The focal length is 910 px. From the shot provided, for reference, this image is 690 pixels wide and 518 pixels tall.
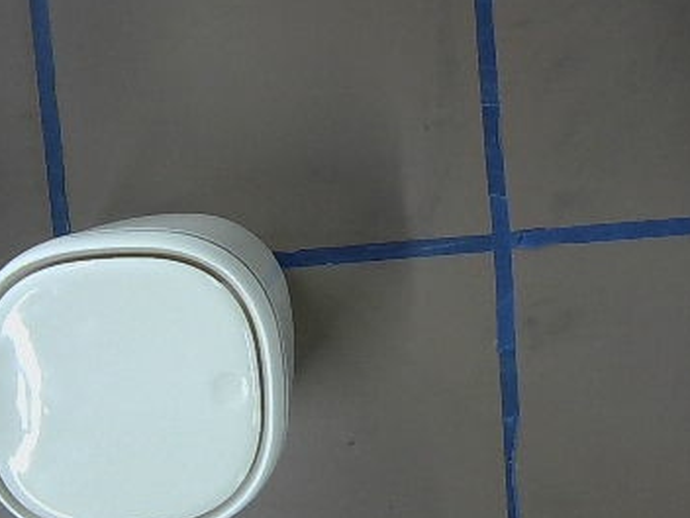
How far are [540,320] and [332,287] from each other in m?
0.12

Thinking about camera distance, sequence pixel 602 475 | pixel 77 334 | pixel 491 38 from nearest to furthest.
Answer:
1. pixel 77 334
2. pixel 491 38
3. pixel 602 475

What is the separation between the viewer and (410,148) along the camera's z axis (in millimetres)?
486

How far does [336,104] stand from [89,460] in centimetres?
21.8

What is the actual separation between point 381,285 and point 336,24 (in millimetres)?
143

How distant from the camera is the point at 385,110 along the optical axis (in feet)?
1.59

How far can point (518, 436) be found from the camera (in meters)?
0.51

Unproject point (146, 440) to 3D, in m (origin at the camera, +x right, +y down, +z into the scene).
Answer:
(-0.081, 0.074, 0.378)

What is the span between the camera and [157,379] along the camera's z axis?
37.3 centimetres

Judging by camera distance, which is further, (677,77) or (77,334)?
(677,77)

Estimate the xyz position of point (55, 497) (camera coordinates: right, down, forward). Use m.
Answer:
(-0.119, 0.098, 0.385)

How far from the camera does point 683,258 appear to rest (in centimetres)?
49.3

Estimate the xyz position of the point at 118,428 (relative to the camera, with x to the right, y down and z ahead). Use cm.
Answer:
(-9.2, 6.9, 37.8)

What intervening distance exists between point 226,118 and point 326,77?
0.190ft

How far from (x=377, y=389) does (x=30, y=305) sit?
0.682ft

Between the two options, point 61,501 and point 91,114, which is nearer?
point 61,501

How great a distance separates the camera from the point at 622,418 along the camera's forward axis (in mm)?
508

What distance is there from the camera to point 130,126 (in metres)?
0.49

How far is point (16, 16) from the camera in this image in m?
0.48

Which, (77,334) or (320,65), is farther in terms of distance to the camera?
(320,65)

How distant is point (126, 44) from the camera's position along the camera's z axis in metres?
0.48

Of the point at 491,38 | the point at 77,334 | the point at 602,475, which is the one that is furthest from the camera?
the point at 602,475

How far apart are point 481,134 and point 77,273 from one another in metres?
0.23
